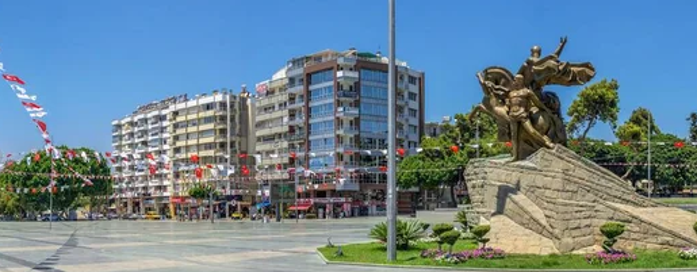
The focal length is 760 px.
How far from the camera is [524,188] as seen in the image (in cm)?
2971

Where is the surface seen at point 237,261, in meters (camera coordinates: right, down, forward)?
(-4.34, 4.92, 29.64)

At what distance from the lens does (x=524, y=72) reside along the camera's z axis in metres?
31.5

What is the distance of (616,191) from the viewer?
2921cm

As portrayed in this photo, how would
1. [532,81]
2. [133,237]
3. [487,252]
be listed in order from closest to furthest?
1. [487,252]
2. [532,81]
3. [133,237]

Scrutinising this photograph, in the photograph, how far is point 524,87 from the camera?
3157cm

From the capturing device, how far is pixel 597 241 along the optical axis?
91.0 feet

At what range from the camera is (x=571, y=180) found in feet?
93.7

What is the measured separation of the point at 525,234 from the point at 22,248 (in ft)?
83.7

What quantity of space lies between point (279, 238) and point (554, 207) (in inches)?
870

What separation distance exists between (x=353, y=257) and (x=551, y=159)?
8468 millimetres

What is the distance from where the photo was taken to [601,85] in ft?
237

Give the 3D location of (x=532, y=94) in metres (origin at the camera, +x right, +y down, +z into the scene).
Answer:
(7.53, -1.72, 31.18)

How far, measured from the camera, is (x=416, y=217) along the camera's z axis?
76396 mm

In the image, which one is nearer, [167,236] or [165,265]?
[165,265]

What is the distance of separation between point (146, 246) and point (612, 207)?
2322cm

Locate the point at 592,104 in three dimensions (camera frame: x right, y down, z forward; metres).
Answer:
(23.11, -2.96, 72.47)

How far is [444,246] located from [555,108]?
7.72 meters

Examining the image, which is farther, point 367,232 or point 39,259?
point 367,232

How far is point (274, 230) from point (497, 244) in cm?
3415

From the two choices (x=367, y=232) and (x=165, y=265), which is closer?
(x=165, y=265)

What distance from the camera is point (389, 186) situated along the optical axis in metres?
26.8

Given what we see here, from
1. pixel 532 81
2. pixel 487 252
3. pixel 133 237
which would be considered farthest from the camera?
pixel 133 237
